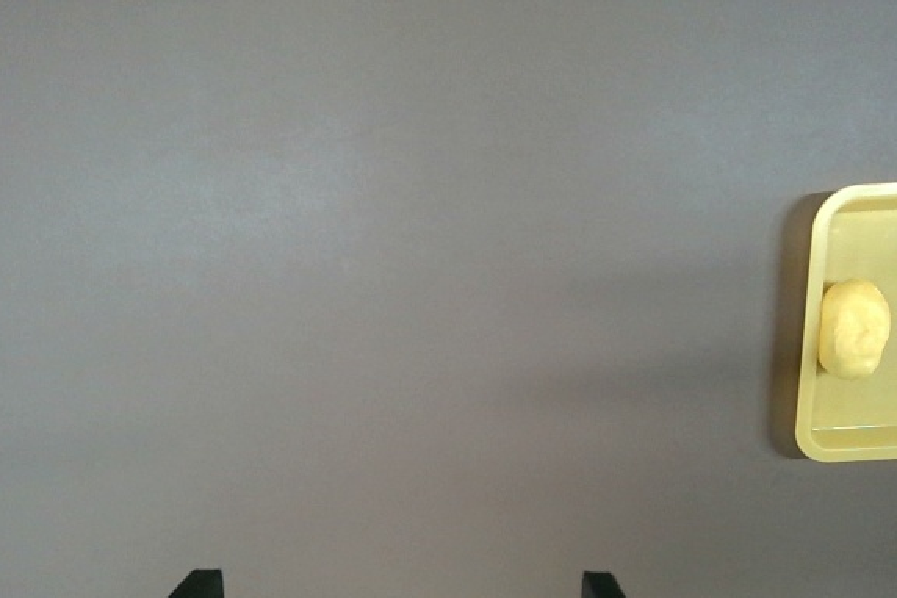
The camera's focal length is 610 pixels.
A ruler laid along the potato would read about 9.2 cm.
The vector from the potato at (853, 327) to the tray at (875, 435) has a length of 13.3 cm.
The range from the camera to the tray is 60.2 cm.
